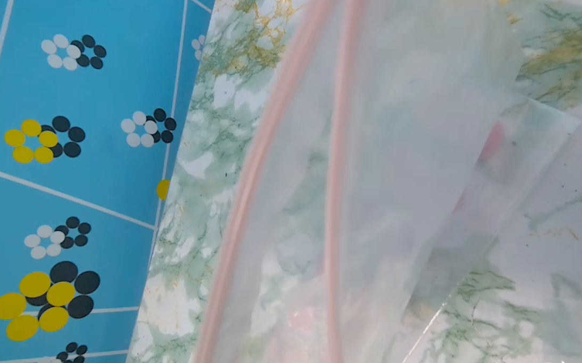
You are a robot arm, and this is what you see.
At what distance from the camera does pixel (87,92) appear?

Around 0.473 m

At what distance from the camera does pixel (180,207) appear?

Around 0.438 m

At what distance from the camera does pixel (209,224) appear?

Around 0.390 m

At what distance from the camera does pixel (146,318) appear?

Around 0.425 m

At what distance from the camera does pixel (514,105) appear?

Around 0.209 m

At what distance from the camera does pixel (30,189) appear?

Around 0.435 m

